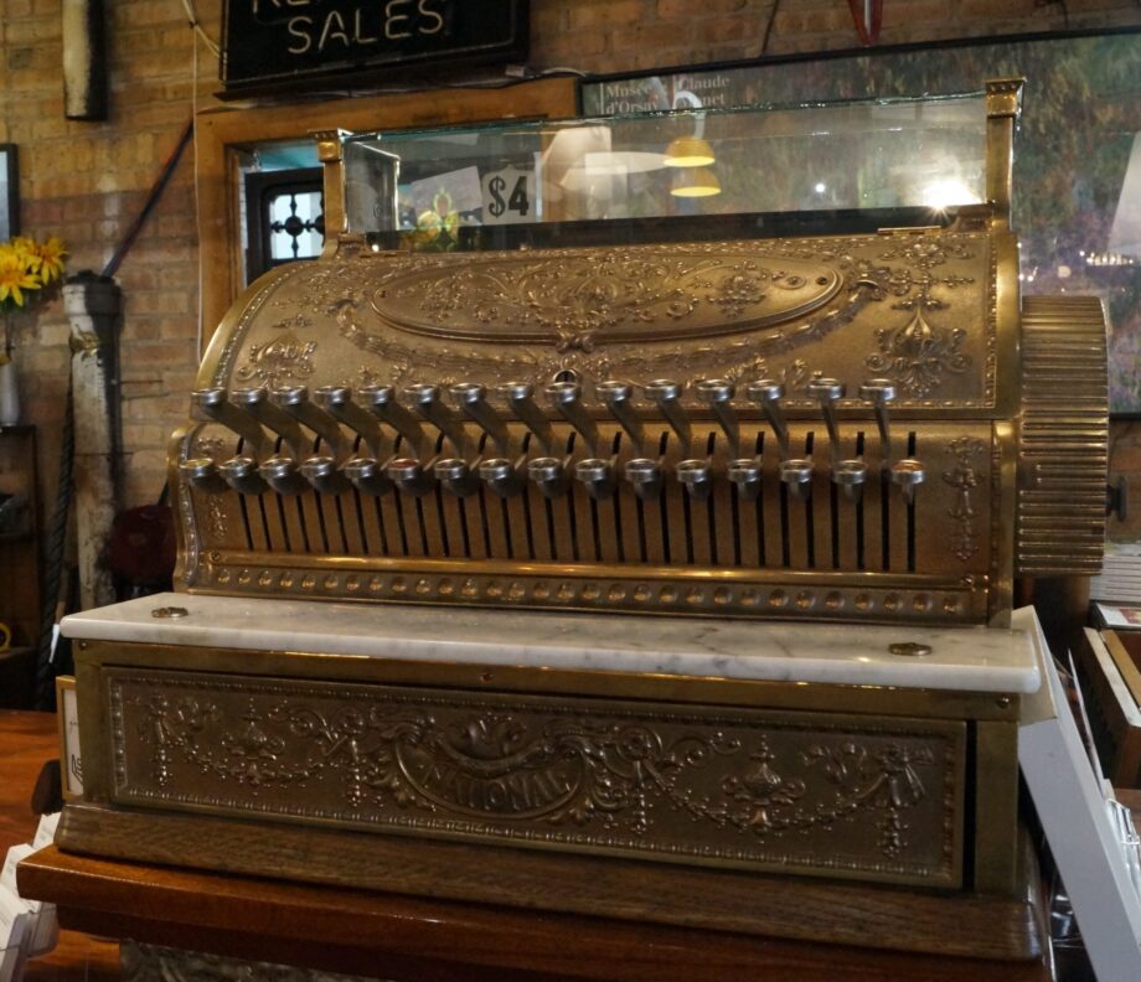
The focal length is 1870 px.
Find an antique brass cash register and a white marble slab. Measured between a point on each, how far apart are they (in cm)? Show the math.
Antique brass cash register: at (624, 535), depth ≈ 116.4 cm
White marble slab: at (584, 639), depth ≈ 109.2 cm
Gap in the image plane ≈ 6.4 cm
Depth gap = 116.4 - 109.2 = 7.2 cm
Straight-line distance = √(gap in the image plane² + depth gap²) = √(6.4² + 7.2²) = 9.6 cm
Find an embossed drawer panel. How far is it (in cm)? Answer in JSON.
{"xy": [551, 774], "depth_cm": 109.5}
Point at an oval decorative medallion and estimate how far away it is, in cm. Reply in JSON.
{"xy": [603, 295], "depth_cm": 124.5}
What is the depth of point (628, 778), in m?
1.079
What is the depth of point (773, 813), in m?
1.054
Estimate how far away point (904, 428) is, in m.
1.121
